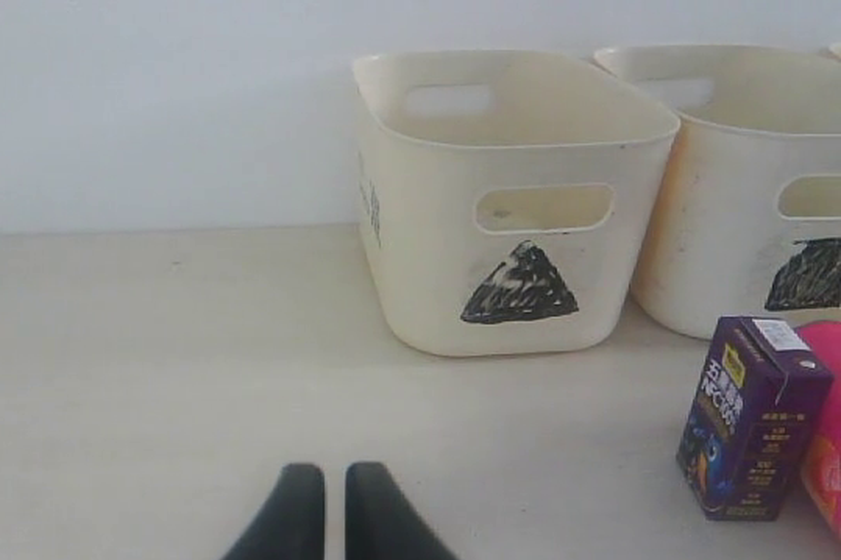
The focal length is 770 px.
Compute the real length of the purple carton located at (757,415).
=> I'd guess 9.9 cm.
Straight-line distance, the purple carton located at (757,415) to the triangle bin located at (418,234)?
=> My estimate is 20.2 cm.
For my depth test, please say which of the purple carton located at (757,415) and the triangle bin located at (418,234) is the farther object.
=> The triangle bin.
